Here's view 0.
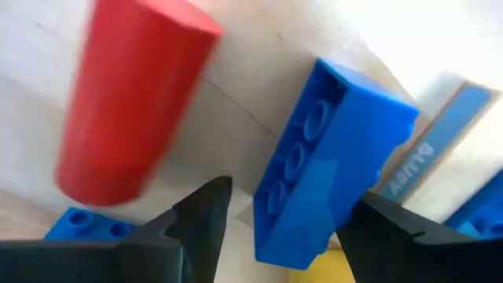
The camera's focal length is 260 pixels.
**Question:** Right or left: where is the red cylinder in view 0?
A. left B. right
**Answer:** A.

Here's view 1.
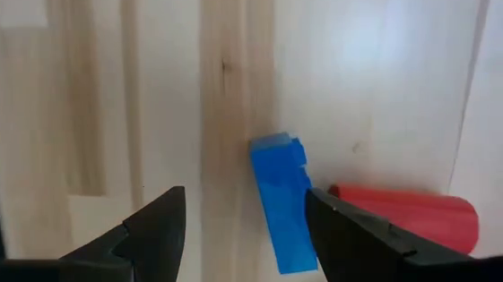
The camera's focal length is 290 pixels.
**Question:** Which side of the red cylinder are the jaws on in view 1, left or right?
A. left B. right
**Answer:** A.

